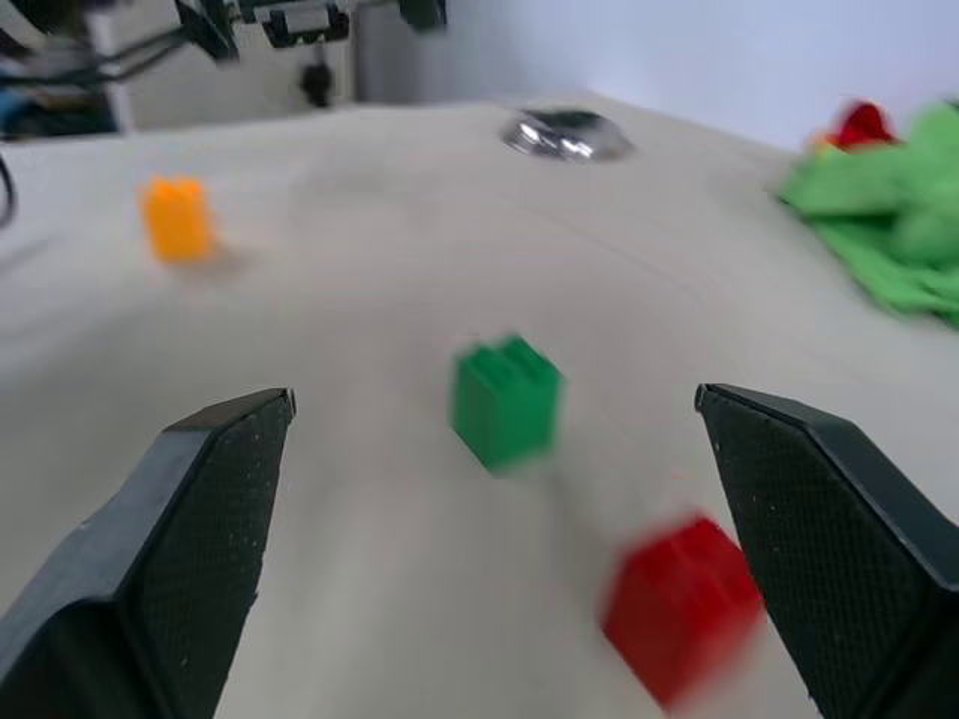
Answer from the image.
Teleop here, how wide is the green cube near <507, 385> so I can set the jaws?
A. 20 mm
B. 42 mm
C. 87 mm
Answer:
B
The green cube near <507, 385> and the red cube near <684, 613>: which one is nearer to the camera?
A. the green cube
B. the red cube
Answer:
B
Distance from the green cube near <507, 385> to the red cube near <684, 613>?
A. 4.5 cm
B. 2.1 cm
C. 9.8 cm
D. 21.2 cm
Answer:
C
